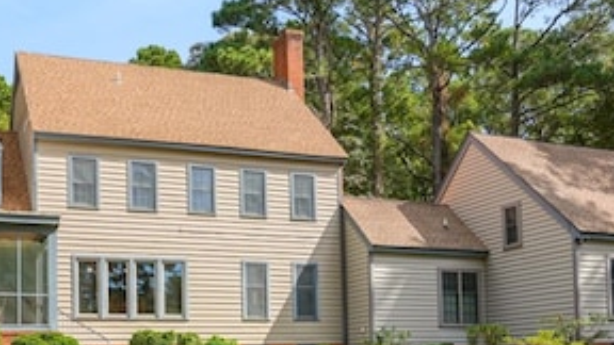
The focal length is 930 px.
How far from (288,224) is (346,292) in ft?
8.09

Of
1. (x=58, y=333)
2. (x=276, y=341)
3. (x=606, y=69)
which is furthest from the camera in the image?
(x=606, y=69)

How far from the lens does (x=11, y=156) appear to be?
23.5m

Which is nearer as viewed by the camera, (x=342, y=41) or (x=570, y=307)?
(x=570, y=307)

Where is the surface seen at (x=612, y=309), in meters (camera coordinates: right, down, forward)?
(7.50, 3.43, 24.32)

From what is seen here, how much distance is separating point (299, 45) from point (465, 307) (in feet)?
31.6

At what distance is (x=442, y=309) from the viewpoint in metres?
25.4

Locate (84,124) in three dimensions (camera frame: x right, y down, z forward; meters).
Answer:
(-5.59, -1.22, 23.04)

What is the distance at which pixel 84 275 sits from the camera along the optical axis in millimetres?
22415

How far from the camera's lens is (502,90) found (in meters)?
39.0

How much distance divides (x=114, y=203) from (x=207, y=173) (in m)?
2.82

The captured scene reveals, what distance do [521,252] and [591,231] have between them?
203 centimetres

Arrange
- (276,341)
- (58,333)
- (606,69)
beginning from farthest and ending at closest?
(606,69), (276,341), (58,333)

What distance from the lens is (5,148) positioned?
2355 cm

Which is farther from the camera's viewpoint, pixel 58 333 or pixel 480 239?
pixel 480 239

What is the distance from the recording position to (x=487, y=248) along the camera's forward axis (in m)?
26.4

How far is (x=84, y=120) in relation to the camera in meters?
23.2

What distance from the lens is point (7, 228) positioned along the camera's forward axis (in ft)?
68.2

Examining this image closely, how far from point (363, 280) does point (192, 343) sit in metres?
5.10

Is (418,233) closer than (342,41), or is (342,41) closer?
(418,233)

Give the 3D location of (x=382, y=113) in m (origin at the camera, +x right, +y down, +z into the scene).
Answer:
(3.02, -2.39, 39.11)

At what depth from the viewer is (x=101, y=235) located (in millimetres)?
22763

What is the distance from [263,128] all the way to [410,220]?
4.85 m
